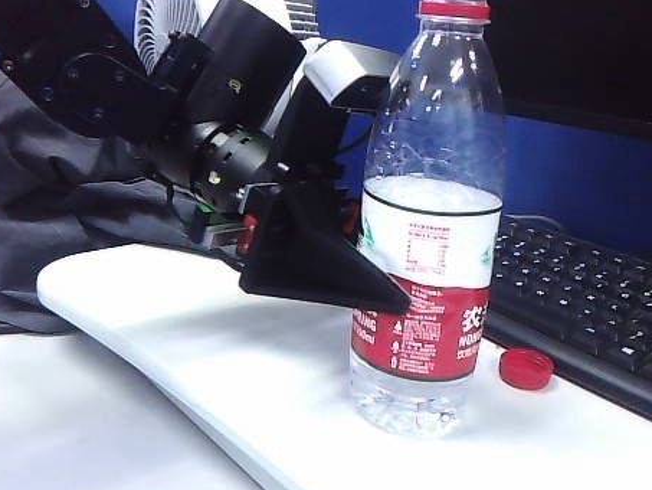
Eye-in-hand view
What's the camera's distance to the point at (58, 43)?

By my estimate, the point at (58, 43) is 36.5 centimetres from the camera.

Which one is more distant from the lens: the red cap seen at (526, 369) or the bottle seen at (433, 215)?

Depth comparison of the red cap seen at (526, 369) and the bottle seen at (433, 215): the farther is the red cap.

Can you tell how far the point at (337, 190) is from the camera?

In camera coordinates, the point at (337, 190) has a depth of 36.0 centimetres.

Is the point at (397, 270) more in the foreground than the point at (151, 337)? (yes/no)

Yes

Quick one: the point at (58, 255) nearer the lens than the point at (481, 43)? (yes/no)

No

